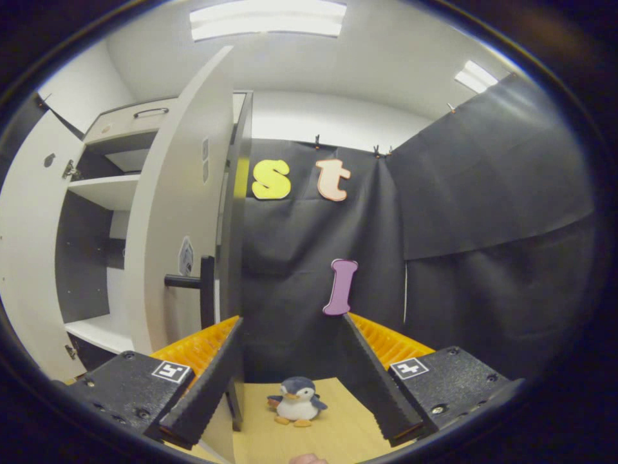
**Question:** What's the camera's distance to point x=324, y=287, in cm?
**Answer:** 88.0 cm

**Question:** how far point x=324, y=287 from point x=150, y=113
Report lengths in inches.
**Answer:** 37.8 in

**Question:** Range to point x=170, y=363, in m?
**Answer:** 0.059 m

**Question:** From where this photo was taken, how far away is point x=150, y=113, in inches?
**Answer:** 12.8 in

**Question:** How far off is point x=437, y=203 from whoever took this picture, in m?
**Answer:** 0.776 m

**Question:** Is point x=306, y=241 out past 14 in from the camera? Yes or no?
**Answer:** Yes

